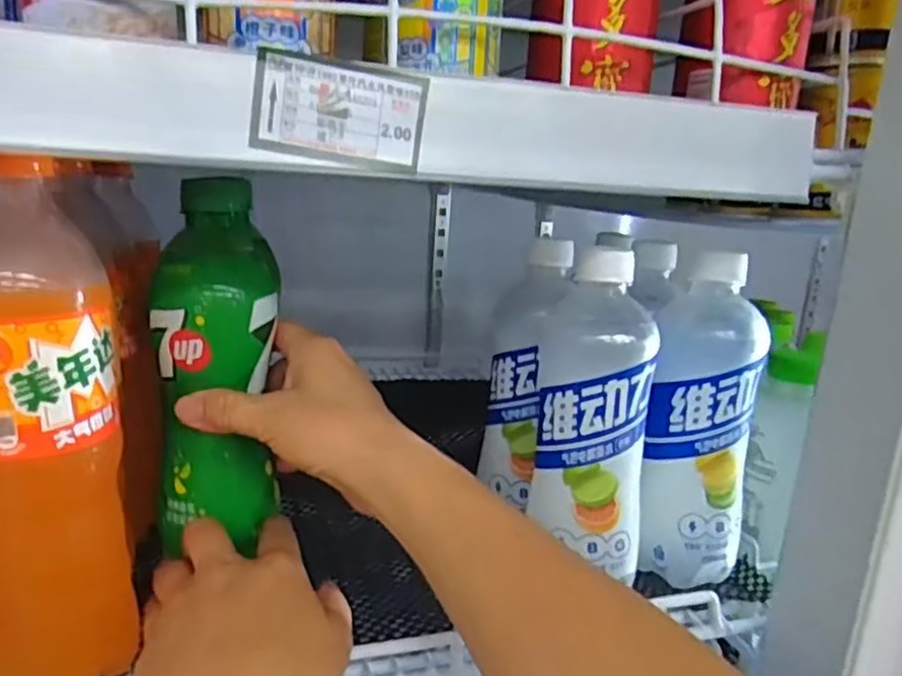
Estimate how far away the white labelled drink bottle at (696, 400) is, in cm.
43.0
